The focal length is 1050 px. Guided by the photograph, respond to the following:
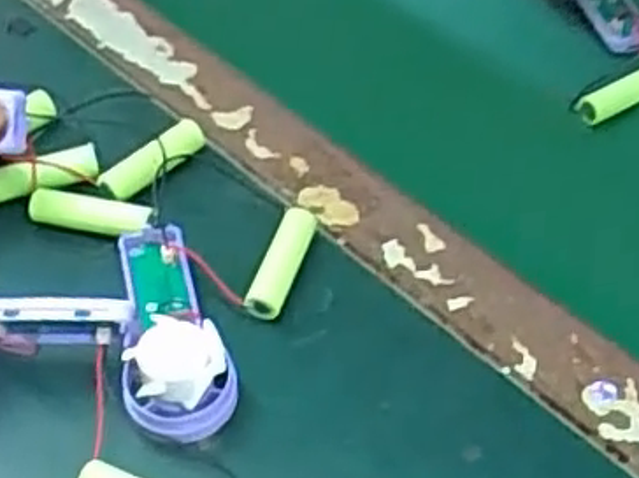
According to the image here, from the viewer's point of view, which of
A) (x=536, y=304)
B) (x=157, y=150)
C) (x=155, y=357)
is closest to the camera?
(x=155, y=357)

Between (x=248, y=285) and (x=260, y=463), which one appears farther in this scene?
(x=248, y=285)

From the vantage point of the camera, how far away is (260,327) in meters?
0.417

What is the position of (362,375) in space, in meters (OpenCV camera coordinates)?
(0.017, 0.053, 0.404)

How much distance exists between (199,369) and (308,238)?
101 millimetres

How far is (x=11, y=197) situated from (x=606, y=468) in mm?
277

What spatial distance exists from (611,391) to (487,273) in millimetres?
73

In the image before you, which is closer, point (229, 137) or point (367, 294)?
point (367, 294)

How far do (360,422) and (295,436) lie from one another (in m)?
0.025

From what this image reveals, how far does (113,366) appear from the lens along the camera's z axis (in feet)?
1.328

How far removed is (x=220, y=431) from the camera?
0.384 metres

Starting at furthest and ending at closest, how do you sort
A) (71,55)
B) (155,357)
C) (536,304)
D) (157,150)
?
(71,55), (157,150), (536,304), (155,357)

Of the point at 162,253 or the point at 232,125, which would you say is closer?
the point at 162,253

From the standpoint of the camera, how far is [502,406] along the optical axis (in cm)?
39.3

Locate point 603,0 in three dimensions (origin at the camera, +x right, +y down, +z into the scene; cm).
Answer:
(14.9, -12.5, 55.1)

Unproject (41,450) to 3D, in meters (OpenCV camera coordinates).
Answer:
(-0.099, 0.076, 0.383)

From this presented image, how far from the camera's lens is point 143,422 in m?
0.378

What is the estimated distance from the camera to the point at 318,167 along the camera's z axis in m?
0.478

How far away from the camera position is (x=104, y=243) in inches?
17.75

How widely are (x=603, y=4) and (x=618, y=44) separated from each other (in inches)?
1.12

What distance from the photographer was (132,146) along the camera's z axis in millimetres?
478

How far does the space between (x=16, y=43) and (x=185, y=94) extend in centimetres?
10.6

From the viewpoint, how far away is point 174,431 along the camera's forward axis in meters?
0.377
